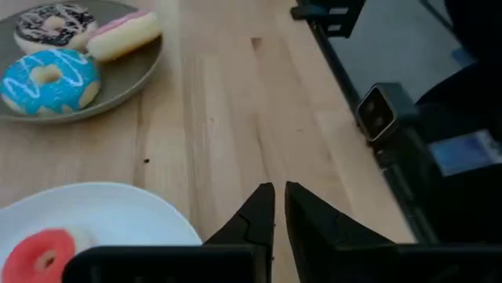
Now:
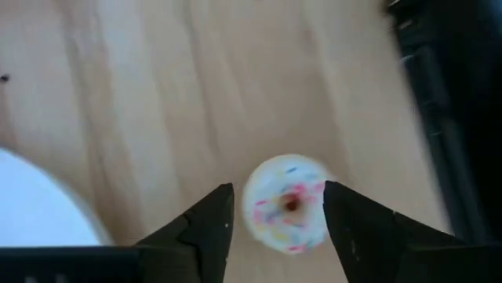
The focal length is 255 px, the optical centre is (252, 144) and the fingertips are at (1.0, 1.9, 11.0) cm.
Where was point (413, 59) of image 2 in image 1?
[388, 170]
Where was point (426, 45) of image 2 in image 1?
[395, 163]
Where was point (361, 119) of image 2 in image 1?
[365, 204]
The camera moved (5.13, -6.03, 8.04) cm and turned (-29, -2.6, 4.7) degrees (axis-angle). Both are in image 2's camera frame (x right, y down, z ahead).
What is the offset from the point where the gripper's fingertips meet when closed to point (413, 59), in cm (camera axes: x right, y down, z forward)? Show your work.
Same point in image 1: (388, 170)
Lens distortion: small
Corrected for the turn = (388, 170) rotated by (29, 2.6, -4.7) degrees = (414, 20)
Shift in y = 20 - 59 = -39 px
Pixels from centre = 20 - 144 = -124 px
Depth = (focal length * move down - pixels from centre * move ahead) / shift = (255 * (-6.03) - (-124) * 8.04) / (-39) = (-1537.65 - (-996.96)) / (-39) = -540.69 / (-39) = 13.9 cm
Right of the camera = (x - centre x) * depth / focal length = (413 - 252) * 13.9 / 255 = 8.8 cm
Down from the camera = (y - centre y) * depth / focal length = (59 - 144) * 13.9 / 255 = -4.6 cm
From the fingertips = (right, down, depth) - fingertips = (8.8, -4.6, 13.9) - (1.0, 1.9, 11.0) = (7.8, -6.5, 2.9) cm
Is that point where the fingertips would close? no
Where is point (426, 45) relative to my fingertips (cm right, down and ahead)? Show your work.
Same point in image 1: (395, 163)
Lens distortion: small, but there's too little parallax to triangulate reliably
Depth by eye: about 14.6 cm
Right of the camera = (x - centre x) * depth / focal length = (426 - 252) * 14.6 / 255 = 10.0 cm
Down from the camera = (y - centre y) * depth / focal length = (45 - 144) * 14.6 / 255 = -5.7 cm
From the fingertips = (right, down, depth) - fingertips = (10.0, -5.7, 14.6) - (1.0, 1.9, 11.0) = (9.0, -7.6, 3.6) cm
Is that point where the fingertips would close? no
